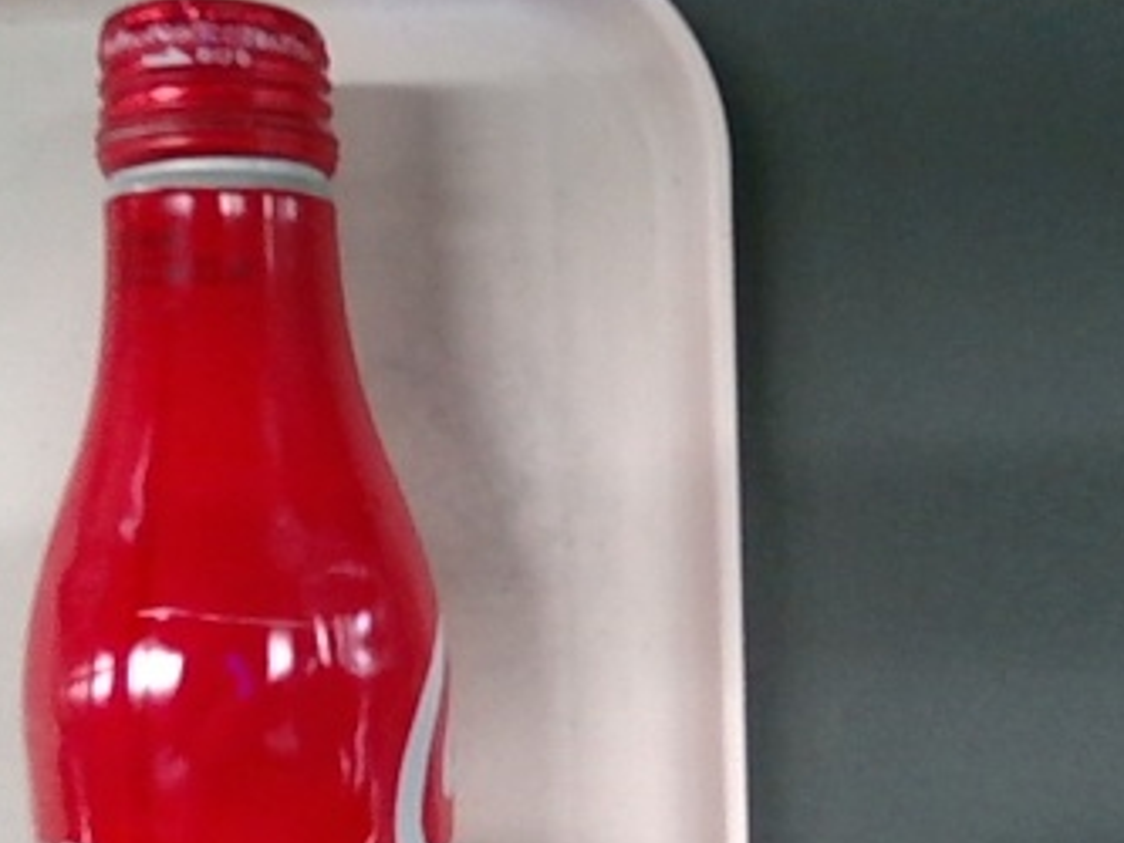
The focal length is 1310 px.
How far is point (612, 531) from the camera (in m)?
0.20
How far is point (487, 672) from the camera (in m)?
0.20
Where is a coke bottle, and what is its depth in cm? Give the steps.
Location: (234, 699)
Opposite edges: (28, 684), (446, 671)
Apparent size = √((446 − 28)² + (684 − 671)²) = 418 px
Real size ≈ 4.7 cm
Depth = focal length × real size / apparent size = 1310 × 4.7 / 418 = 14.7 cm
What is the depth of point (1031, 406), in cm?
19.7
